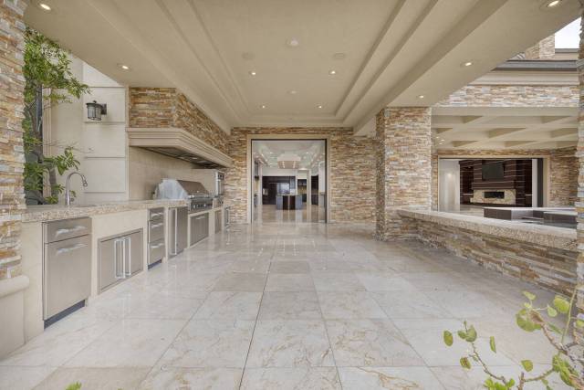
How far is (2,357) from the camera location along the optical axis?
186 centimetres

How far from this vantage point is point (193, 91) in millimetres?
5480

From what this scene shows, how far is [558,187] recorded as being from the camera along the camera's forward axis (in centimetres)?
1170

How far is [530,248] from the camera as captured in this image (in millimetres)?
3184

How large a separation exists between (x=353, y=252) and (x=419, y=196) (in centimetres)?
217

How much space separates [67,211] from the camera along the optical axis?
2414 mm

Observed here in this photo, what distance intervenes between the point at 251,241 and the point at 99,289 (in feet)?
10.4

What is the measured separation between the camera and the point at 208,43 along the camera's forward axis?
395cm

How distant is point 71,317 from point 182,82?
4.02 m

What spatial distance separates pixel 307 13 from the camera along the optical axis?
11.0 feet

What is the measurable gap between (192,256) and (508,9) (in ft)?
16.5

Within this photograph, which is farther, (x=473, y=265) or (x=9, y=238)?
(x=473, y=265)

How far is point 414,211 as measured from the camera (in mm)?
5332

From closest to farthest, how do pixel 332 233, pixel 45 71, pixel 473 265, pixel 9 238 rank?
1. pixel 9 238
2. pixel 45 71
3. pixel 473 265
4. pixel 332 233

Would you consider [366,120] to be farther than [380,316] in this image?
Yes

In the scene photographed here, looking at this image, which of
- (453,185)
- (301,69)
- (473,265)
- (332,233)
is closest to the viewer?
(473,265)

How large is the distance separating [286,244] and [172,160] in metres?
3.05

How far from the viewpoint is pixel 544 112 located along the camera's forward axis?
6.26 metres

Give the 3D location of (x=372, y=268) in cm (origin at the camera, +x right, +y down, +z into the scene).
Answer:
(110, 101, 379)

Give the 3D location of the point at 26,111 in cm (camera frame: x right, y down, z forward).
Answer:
(-319, -100, 333)

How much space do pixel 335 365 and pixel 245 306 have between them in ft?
3.61

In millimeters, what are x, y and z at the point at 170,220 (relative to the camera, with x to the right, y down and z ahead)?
(-1911, 401, 4363)

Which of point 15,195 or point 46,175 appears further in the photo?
point 46,175
